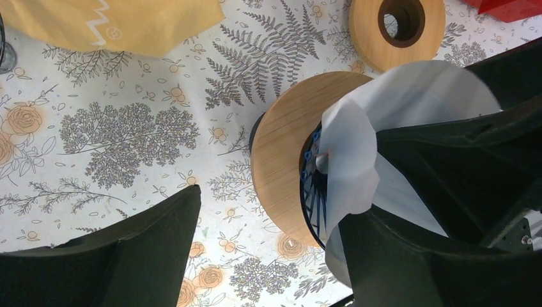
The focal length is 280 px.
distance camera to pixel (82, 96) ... 27 centimeters
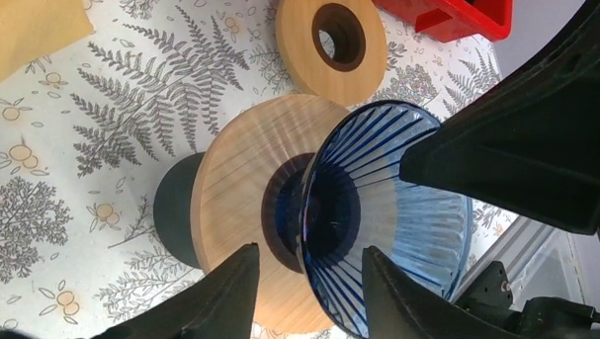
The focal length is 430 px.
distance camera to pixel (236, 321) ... 10 centimeters
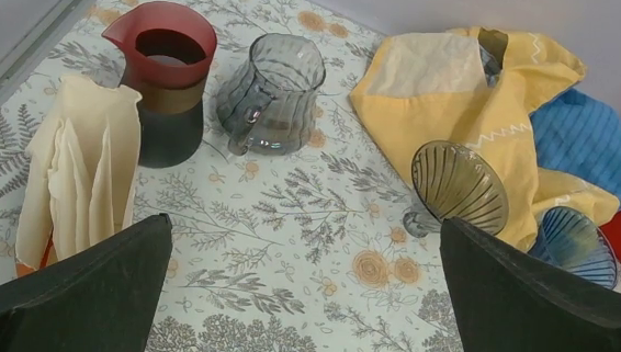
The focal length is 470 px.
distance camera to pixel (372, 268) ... 47 centimeters
